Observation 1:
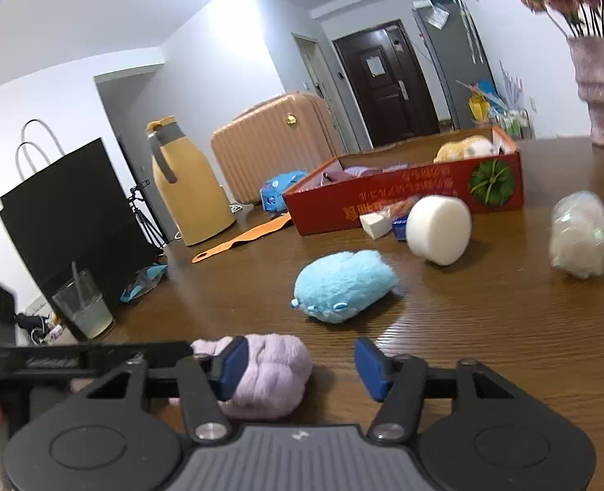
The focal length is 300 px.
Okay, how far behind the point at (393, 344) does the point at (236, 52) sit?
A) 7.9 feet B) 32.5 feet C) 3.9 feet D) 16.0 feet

A) 7.9 feet

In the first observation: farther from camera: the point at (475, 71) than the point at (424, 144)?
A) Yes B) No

A) Yes

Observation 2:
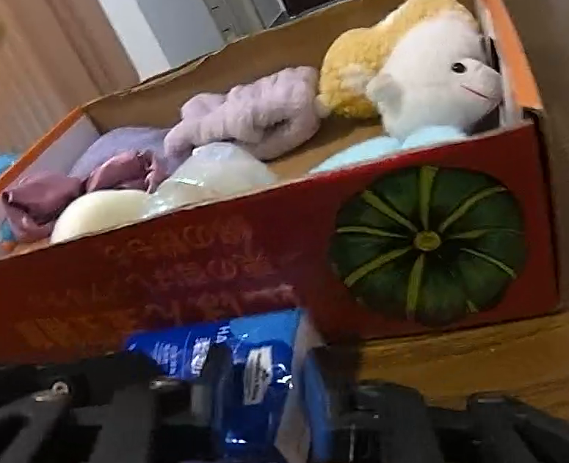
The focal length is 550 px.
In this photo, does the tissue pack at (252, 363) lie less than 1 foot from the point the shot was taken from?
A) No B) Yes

B) Yes

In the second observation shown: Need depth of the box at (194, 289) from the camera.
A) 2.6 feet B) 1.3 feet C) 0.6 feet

C) 0.6 feet

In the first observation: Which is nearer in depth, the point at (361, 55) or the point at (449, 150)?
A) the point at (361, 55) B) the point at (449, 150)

B) the point at (449, 150)

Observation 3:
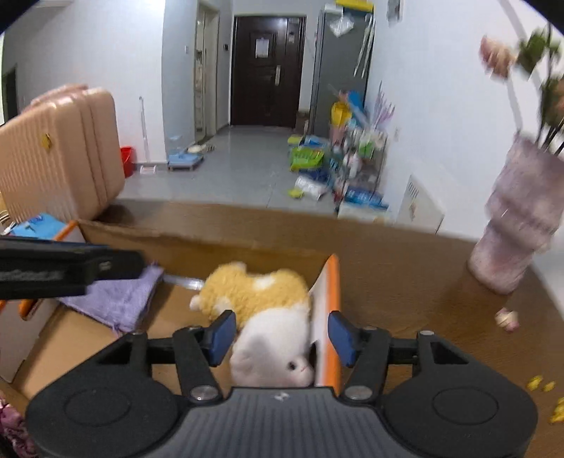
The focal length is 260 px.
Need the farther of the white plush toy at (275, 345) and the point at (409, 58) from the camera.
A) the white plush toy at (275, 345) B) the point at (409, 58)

B) the point at (409, 58)

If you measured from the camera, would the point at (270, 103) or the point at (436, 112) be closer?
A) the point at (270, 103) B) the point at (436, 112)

B) the point at (436, 112)

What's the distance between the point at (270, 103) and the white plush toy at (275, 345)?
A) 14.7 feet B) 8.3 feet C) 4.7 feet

A) 14.7 feet

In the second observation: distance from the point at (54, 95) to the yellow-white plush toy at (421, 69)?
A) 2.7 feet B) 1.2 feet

B) 1.2 feet

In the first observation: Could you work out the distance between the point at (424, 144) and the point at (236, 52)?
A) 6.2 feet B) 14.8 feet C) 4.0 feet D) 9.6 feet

D) 9.6 feet

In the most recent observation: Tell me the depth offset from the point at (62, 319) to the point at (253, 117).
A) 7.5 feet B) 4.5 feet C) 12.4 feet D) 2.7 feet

C) 12.4 feet

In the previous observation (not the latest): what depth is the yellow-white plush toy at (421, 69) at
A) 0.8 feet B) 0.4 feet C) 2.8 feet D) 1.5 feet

A) 0.8 feet

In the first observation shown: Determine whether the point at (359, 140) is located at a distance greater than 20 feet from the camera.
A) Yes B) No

B) No

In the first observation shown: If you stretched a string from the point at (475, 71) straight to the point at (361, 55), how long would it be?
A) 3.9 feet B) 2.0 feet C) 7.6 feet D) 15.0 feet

C) 7.6 feet

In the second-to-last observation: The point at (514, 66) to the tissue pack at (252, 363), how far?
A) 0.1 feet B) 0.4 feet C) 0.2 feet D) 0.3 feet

B) 0.4 feet

